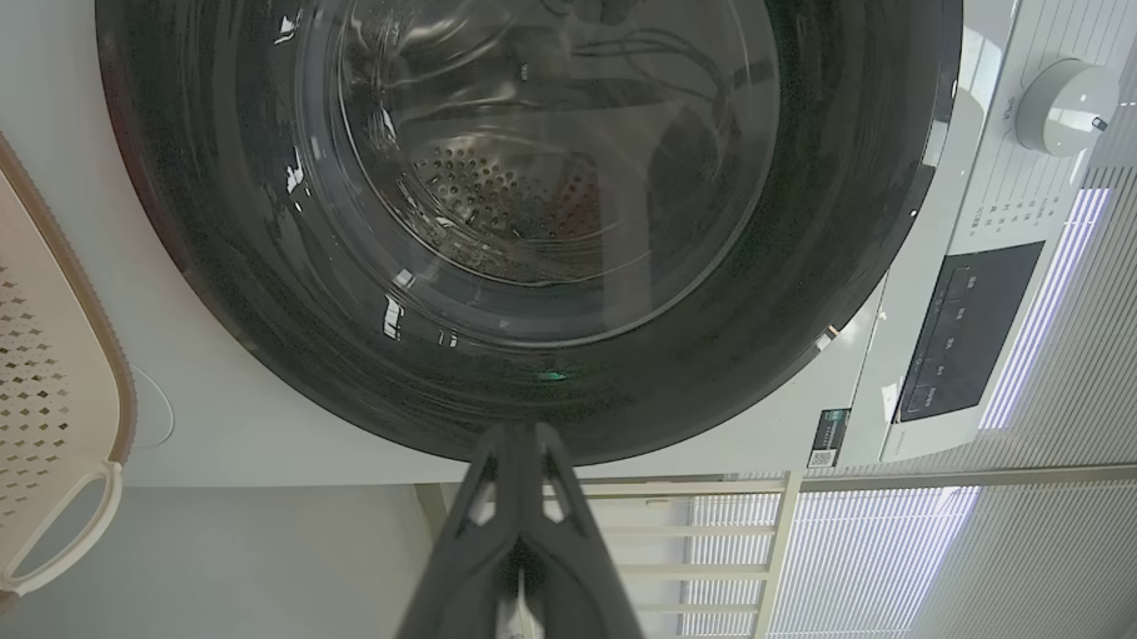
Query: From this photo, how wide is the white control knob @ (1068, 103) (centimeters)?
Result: 5.0 centimeters.
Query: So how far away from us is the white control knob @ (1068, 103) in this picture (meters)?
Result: 0.340 meters.
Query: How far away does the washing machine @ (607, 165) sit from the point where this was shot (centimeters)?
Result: 39.7 centimeters.
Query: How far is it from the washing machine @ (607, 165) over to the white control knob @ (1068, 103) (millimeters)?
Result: 271 millimeters.
